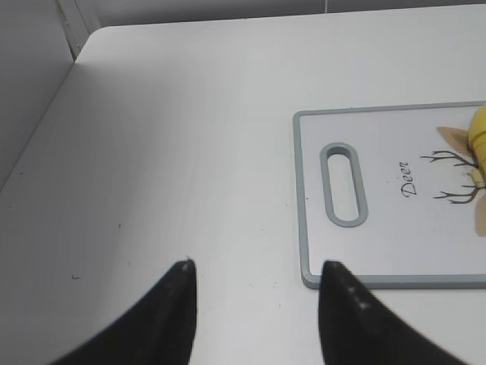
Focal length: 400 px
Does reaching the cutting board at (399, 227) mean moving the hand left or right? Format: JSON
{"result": "right"}

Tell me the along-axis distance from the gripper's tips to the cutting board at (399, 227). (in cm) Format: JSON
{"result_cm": 23.6}

